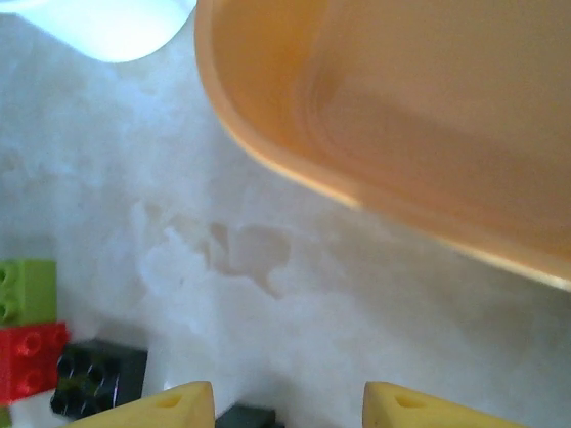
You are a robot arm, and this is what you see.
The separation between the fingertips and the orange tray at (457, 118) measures 0.126 metres.
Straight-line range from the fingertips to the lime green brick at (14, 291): 0.158 metres.
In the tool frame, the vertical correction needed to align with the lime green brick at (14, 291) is 0.026 metres down.
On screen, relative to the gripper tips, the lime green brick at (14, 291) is higher.
